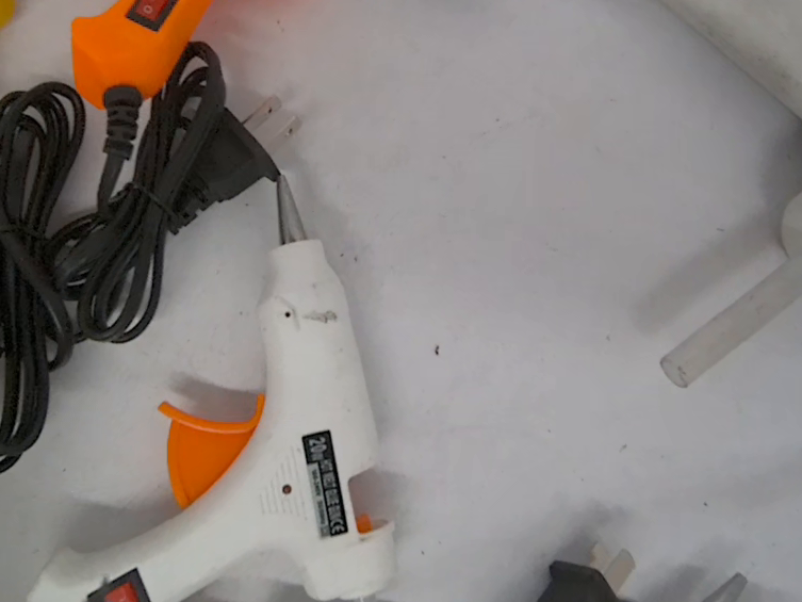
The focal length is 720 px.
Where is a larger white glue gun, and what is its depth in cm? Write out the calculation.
Location: (261, 478)
Endpoints: (162, 409), (393, 549)
Span in pixels = sqrt((393 - 162)^2 + (549 - 409)^2) = 270 px
Physical span: about 8.3 cm
Depth = focal length * physical span / span in pixels = 720 * 8.3 / 270 = 22.1 cm
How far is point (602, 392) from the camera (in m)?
0.255
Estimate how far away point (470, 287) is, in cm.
25.8
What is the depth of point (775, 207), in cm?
27.8
